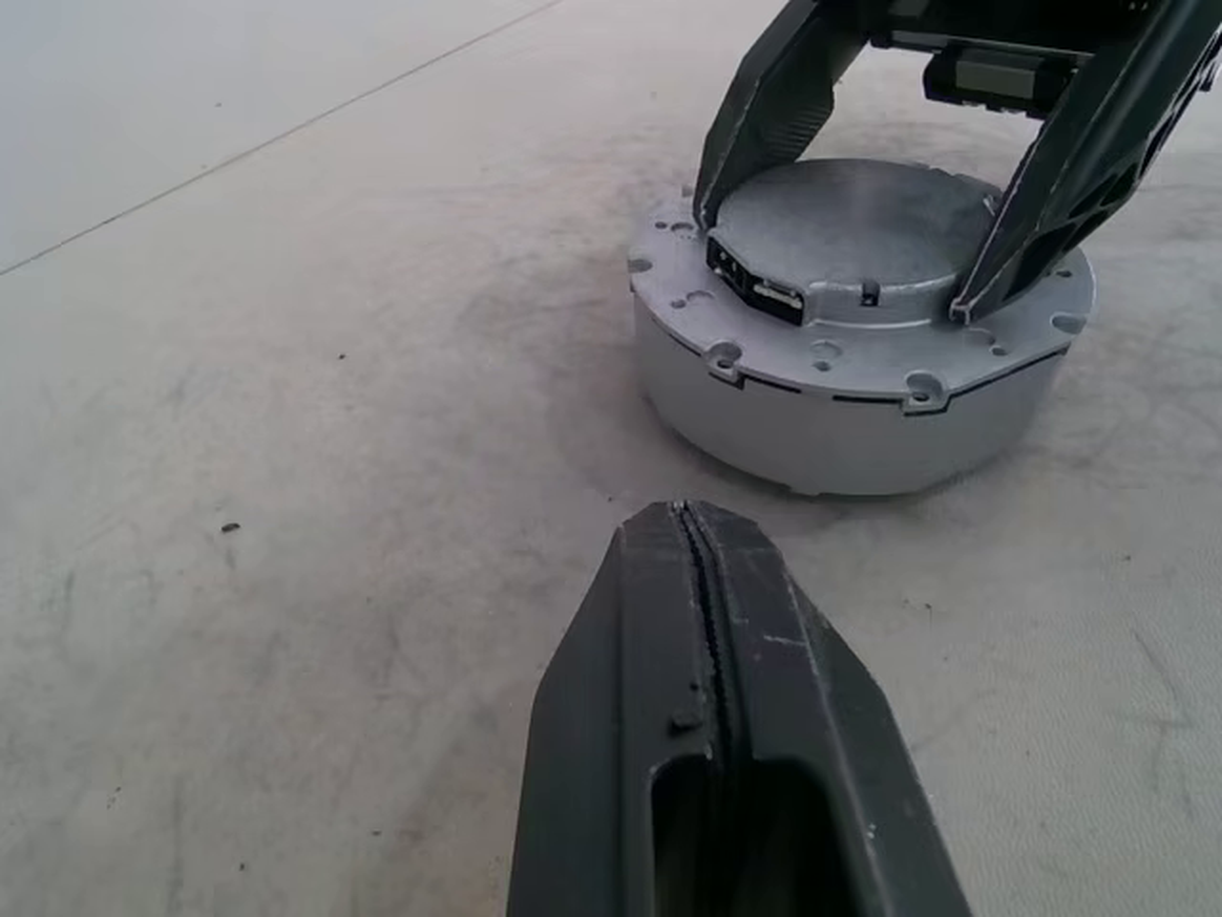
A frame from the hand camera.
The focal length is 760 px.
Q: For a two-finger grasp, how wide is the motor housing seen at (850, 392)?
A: approx. 3.2 inches
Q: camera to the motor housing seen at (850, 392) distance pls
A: approx. 4.8 inches
